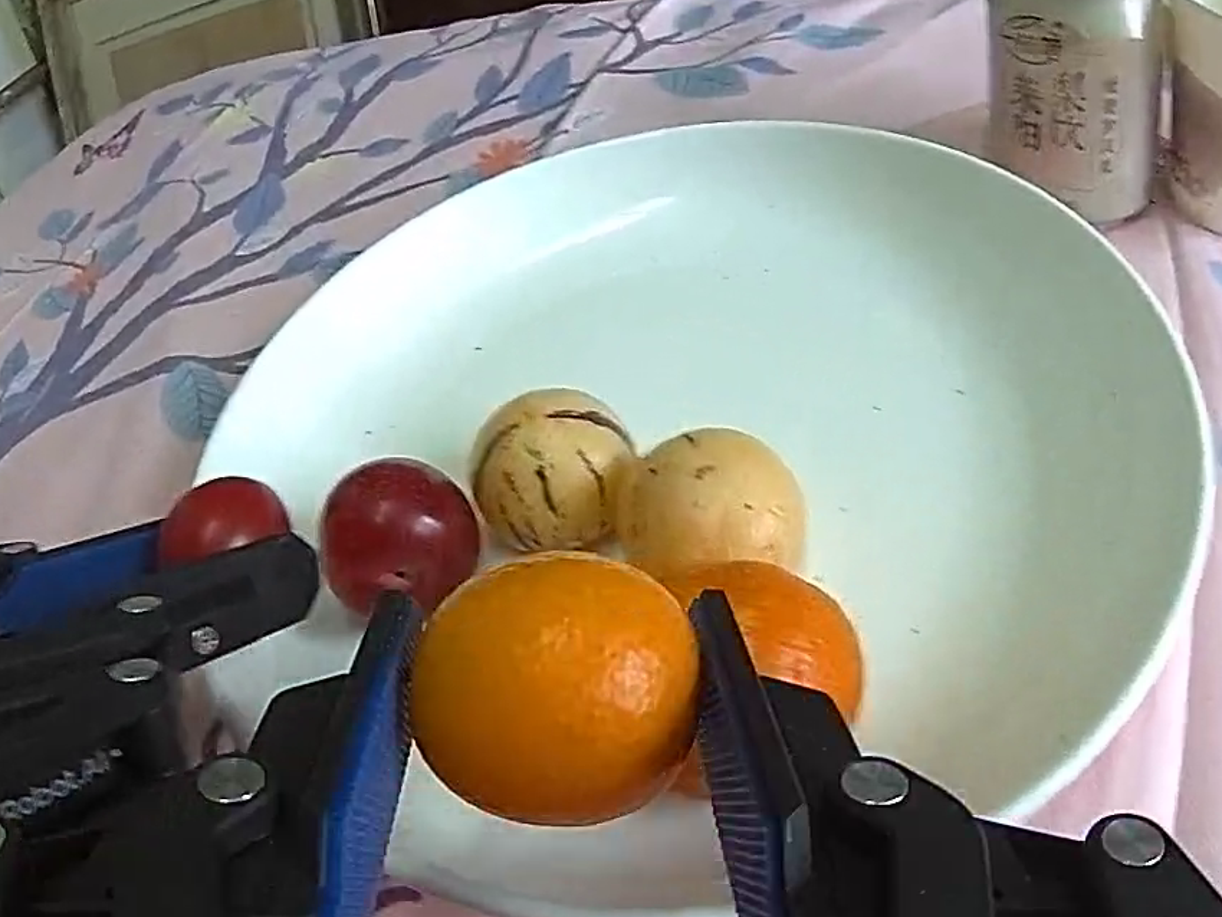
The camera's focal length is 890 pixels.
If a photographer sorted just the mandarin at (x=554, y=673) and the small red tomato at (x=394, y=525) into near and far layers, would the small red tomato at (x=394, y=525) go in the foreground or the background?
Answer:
the background
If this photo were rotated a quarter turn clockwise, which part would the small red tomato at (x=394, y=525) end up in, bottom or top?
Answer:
top
